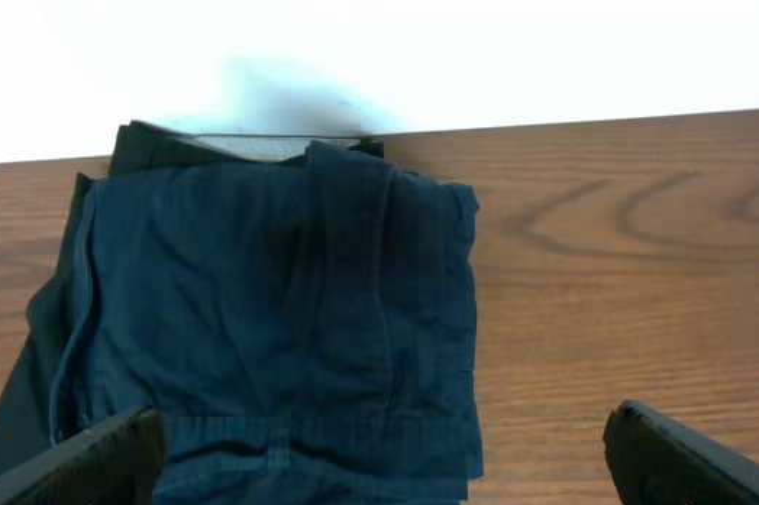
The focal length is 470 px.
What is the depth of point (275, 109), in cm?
37.4
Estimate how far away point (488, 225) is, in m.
0.398
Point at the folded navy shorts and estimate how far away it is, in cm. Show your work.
Position in the image: (283, 319)
Edge pixels: (27, 312), (473, 347)
Apparent span = sqrt((473 - 27)^2 + (347 - 312)^2) = 447 px
Actual span: about 28.4 cm
Depth = focal length * actual span / apparent span = 470 * 28.4 / 447 = 29.9 cm
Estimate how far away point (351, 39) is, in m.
0.320
